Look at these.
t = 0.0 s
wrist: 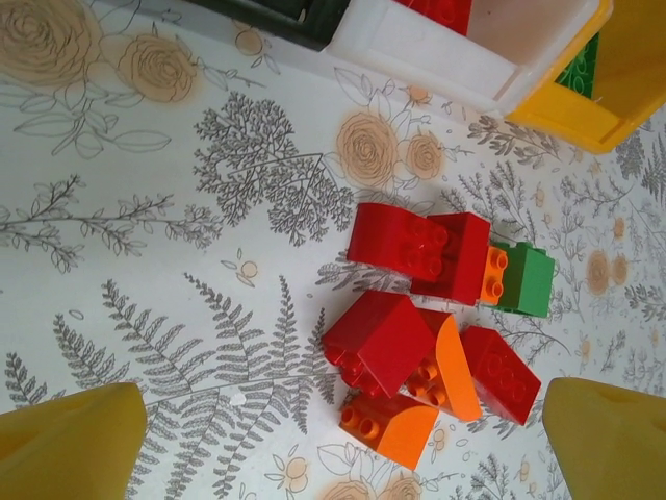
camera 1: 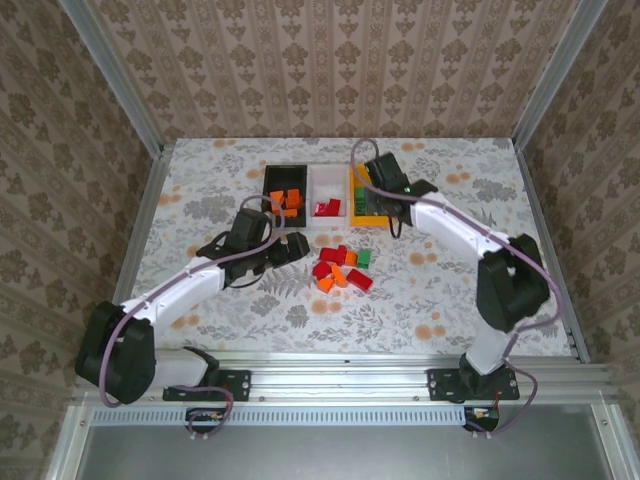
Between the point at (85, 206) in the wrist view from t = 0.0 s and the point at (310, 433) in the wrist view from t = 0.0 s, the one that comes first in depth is the point at (85, 206) in the wrist view from t = 0.0 s.
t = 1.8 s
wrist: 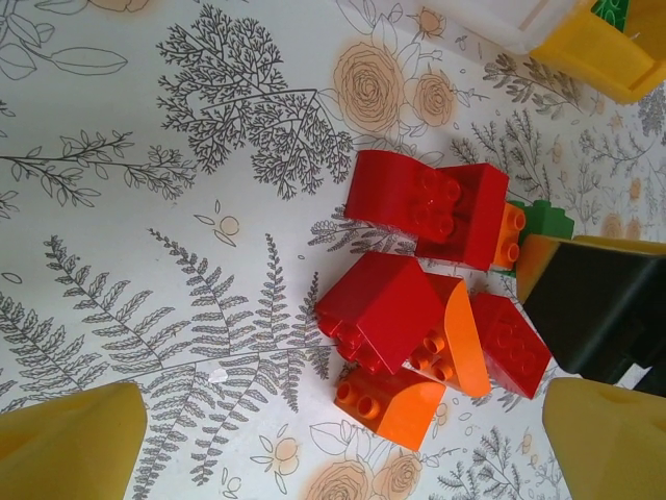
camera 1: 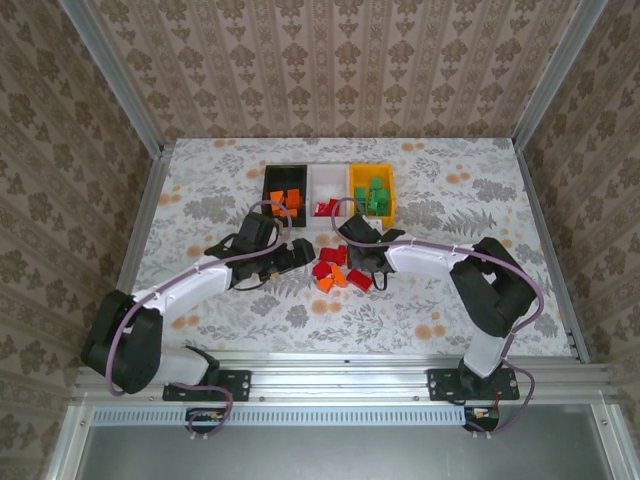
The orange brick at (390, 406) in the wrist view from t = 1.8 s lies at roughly 16.5 cm from the camera.
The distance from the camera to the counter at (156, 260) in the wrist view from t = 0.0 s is 16.2 cm.
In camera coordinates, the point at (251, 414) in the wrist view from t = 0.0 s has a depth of 18.4 cm.
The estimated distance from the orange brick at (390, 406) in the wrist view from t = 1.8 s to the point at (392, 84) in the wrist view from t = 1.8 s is 14.5 cm.
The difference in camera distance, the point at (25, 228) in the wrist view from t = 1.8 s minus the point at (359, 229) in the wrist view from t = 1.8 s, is -6.8 cm.
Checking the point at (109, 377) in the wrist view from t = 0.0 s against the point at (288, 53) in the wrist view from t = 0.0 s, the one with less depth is the point at (109, 377) in the wrist view from t = 0.0 s.
